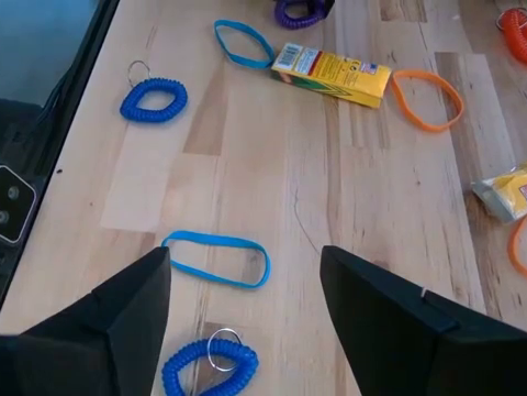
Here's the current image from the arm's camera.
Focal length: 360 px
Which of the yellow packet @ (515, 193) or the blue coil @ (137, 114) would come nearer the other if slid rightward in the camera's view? The blue coil.
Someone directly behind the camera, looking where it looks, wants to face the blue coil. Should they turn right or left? Left.
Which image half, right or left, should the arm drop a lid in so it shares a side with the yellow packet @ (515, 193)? Right.
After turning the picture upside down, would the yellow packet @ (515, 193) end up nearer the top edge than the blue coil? Yes.
